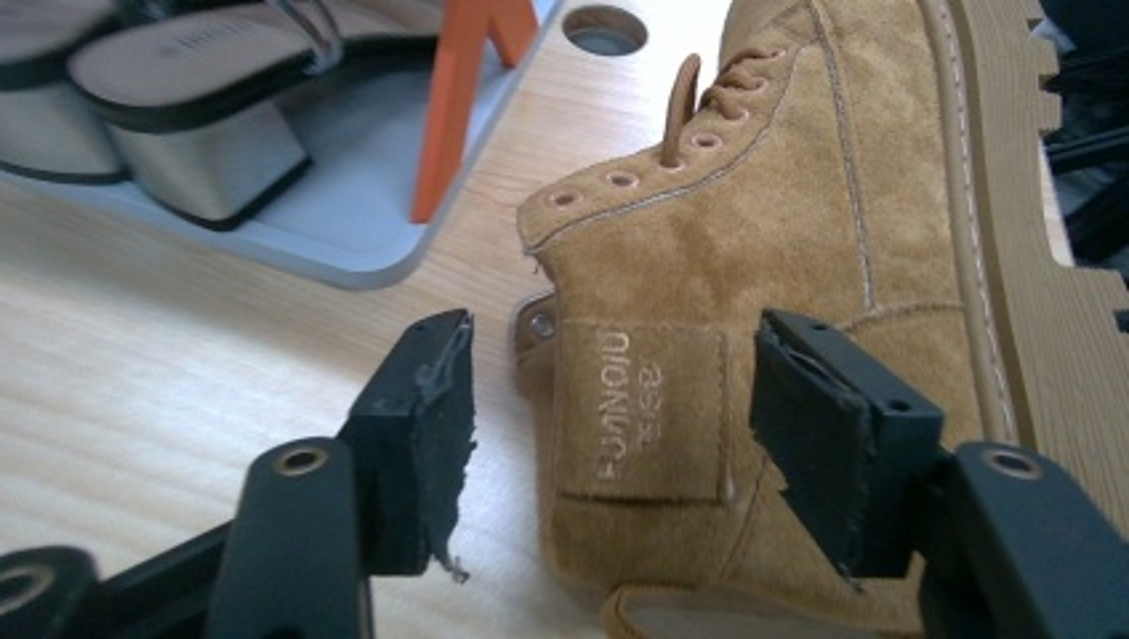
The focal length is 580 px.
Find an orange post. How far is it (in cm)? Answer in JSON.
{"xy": [464, 33], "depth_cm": 20.7}
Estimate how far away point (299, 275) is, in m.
0.226
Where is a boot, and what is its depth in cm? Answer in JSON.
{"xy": [810, 206], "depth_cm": 15.0}
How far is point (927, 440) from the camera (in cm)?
6.7
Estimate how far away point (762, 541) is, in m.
0.127
